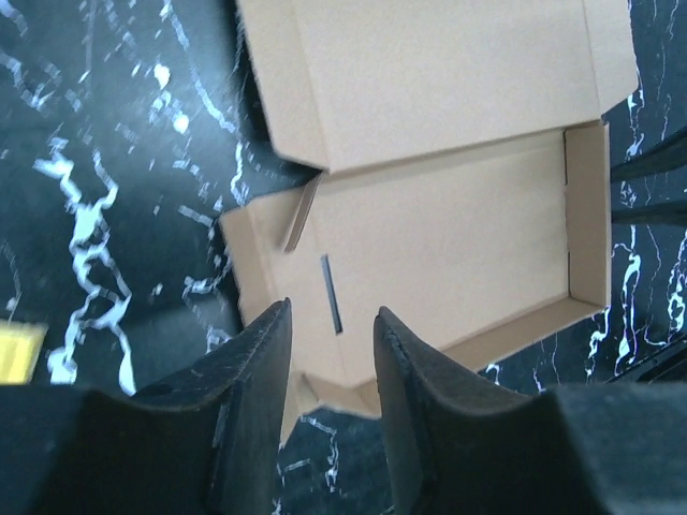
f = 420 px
After mirroring the image left-to-right, which would appear higher, the narrow slit or the yellow block at 19,338? -> the narrow slit
From the camera's view, does putting your hand on the right side of the yellow block at 19,338 and pushing move the yellow block at 19,338 toward the narrow slit? -> no
Suppose the narrow slit slid a tiny bit right within the picture. Would its on-screen distance from the yellow block at 19,338 grow? -> yes
